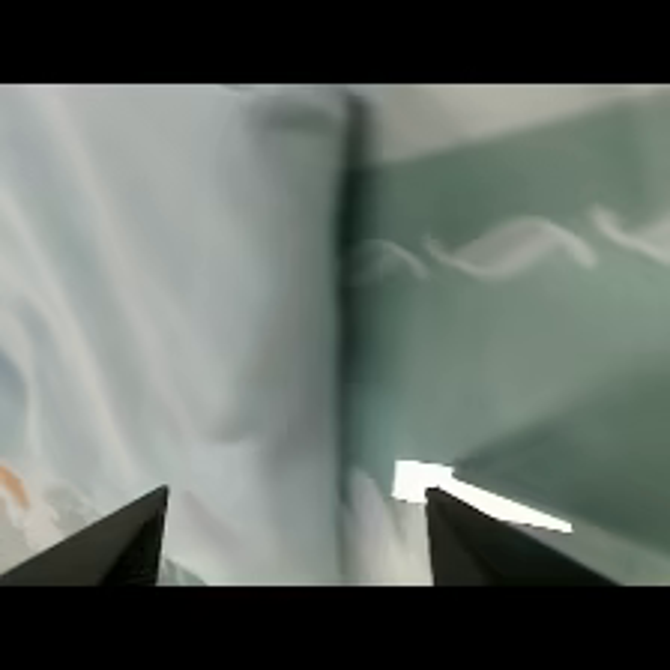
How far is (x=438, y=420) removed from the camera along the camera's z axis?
0.179 m

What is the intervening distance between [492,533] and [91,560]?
89mm

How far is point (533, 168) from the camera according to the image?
0.132 m

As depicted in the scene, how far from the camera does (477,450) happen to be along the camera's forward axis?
17.4 centimetres

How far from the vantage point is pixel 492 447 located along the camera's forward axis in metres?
0.170

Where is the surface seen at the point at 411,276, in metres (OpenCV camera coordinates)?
(0.029, -0.023, 0.165)

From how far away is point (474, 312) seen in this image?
6.15 inches

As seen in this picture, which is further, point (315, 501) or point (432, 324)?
point (315, 501)

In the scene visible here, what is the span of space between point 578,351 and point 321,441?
93mm

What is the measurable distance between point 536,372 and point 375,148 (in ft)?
0.203

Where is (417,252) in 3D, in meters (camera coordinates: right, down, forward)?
(0.029, -0.028, 0.160)

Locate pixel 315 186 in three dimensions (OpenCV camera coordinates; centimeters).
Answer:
(0.6, -4.7, 17.3)

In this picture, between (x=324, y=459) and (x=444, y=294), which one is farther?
(x=324, y=459)

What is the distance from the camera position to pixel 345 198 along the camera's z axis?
168mm

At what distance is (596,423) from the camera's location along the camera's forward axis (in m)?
0.146

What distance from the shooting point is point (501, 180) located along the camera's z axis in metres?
0.138

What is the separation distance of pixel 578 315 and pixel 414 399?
54mm

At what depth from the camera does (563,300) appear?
139 mm

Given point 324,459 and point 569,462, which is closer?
point 569,462
